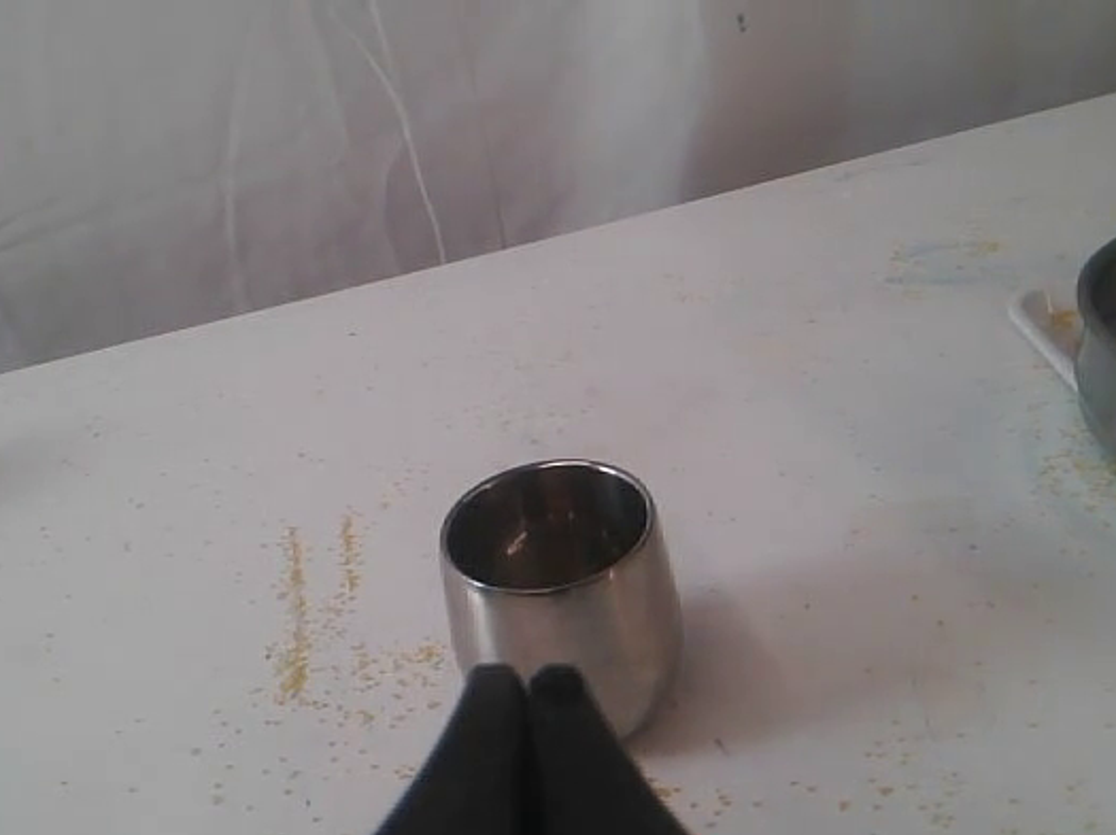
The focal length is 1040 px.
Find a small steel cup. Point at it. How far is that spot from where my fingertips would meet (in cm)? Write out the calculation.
Where the fingertips would meet: at (526, 742), depth ~ 12.0 cm
Small steel cup: at (553, 561), depth ~ 35.2 cm
Forward = object depth - fingertip depth = 35.2 - 12.0 = 23.2 cm
Right of the fingertips ~ 1.2 cm
Down from the fingertips ~ 0.1 cm
Distance = sqrt(forward**2 + right**2 + down**2) = sqrt(23.2**2 + 1.2**2 + 0.1**2) = 23.2 cm
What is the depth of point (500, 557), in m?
0.341
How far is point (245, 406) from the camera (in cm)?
59.0
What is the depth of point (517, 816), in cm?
8.8
